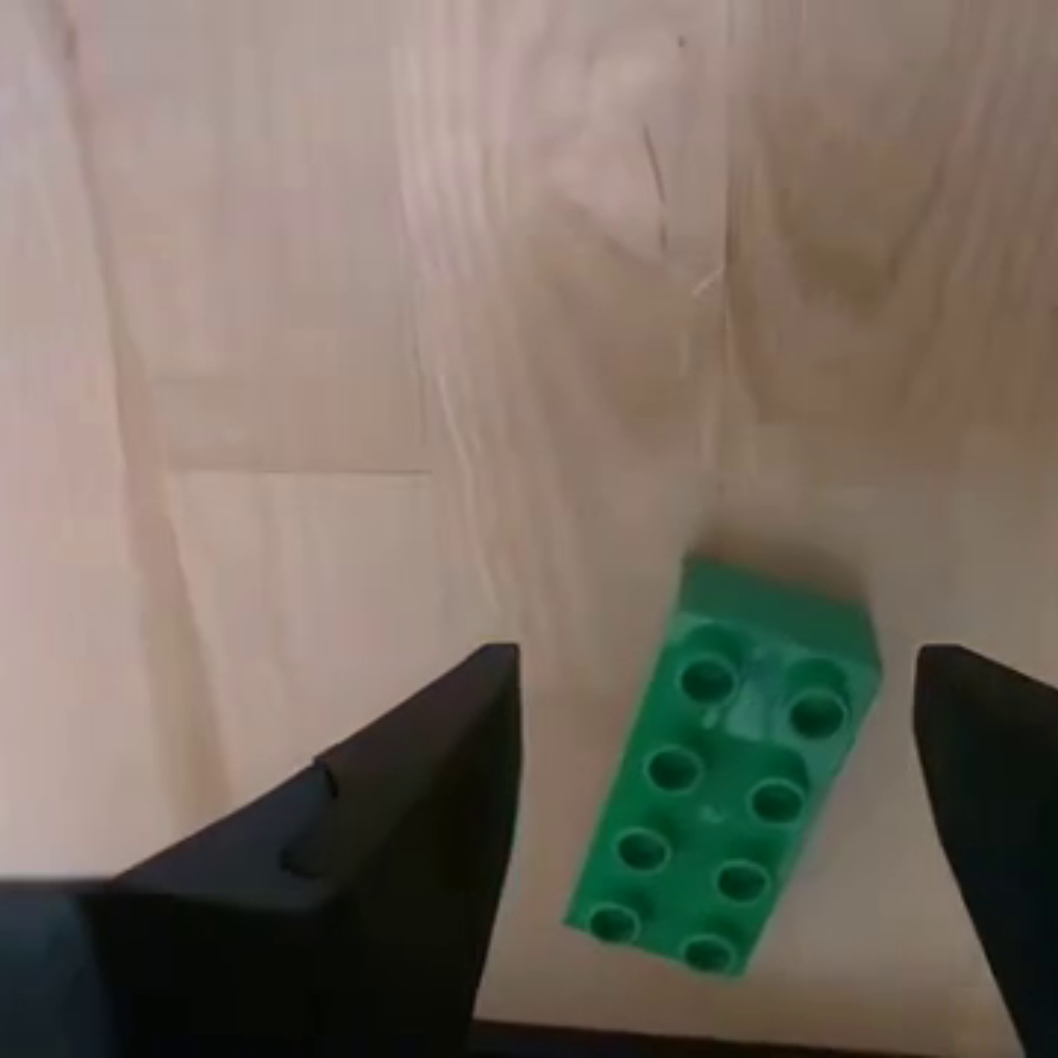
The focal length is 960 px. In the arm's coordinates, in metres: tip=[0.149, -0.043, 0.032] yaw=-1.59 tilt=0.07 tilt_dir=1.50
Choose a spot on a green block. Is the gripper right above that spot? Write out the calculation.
Green block: at (768, 674)
Spot straight below the gripper: (714, 616)
Error right in the picture ≈ 0.007 m
Error up in the picture ≈ -0.009 m
Picture right, in the arm's axes = (cos(yaw), sin(yaw)) = (cos(-1.59), sin(-1.59)) = (-0.019, -1.000)
Picture up, in the arm's axes = (-sin(yaw), cos(yaw)) = (1.000, -0.019)
Move = error right * picture right + error up * picture up = 0.007 * (-0.019, -1.000) + (-0.009) * (1.000, -0.019) = (-0.009, -0.007) m
New position = tip + move = (0.149, -0.043) + (-0.009, -0.007) = (0.140, -0.050) m
Length of the move = sqrt((-0.009)^2 + (-0.007)^2) = 0.011 m
Lined up (within 0.02 m)? 0.011 < 0.02, so yes
